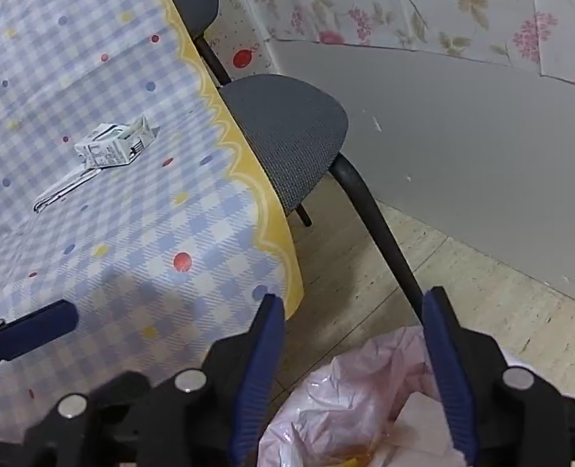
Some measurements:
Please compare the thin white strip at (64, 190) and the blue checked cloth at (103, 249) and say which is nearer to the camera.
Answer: The blue checked cloth.
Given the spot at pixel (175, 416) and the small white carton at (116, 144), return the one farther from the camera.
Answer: The small white carton at (116, 144).
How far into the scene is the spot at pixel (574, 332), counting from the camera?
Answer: ~0.534 m.
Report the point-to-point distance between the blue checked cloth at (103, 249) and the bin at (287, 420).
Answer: ~0.233 m.
